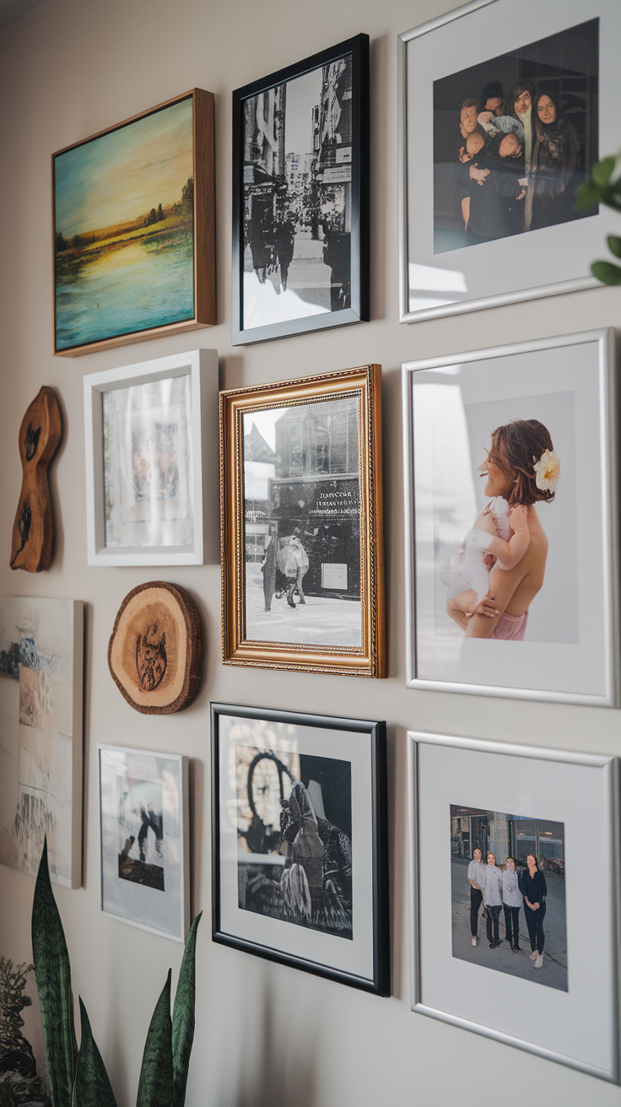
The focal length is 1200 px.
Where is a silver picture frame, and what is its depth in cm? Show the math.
Position in the image: (581, 457)
Opposite edges: (518, 696), (521, 344)
Apparent size = sqrt((521 - 518)**2 + (696 - 344)**2) = 352 px
True size ~ 44.6 cm
Distance from the camera = focal length * true size / apparent size = 1200 * 44.6 / 352 = 152.0 cm
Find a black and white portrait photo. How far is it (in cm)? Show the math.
Position in the image: (304, 524)
Opposite edges: (301, 404), (304, 643)
Apparent size = sqrt((304 - 301)**2 + (643 - 404)**2) = 239 px
True size ~ 35.4 cm
Distance from the camera = focal length * true size / apparent size = 1200 * 35.4 / 239 = 177.7 cm
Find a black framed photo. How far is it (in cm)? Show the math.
Position in the image: (301, 196)
Opposite edges: (288, 333), (316, 54)
Apparent size = sqrt((316 - 288)**2 + (333 - 54)**2) = 280 px
True size ~ 41.5 cm
Distance from the camera = focal length * true size / apparent size = 1200 * 41.5 / 280 = 177.9 cm
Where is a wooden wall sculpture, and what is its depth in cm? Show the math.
Position in the image: (35, 484)
Opposite edges: (29, 570), (45, 384)
Apparent size = sqrt((45 - 29)**2 + (570 - 384)**2) = 187 px
True size ~ 35.2 cm
Distance from the camera = focal length * true size / apparent size = 1200 * 35.2 / 187 = 225.9 cm
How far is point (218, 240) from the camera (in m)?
1.93
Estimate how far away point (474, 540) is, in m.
1.58
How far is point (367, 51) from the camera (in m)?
1.70
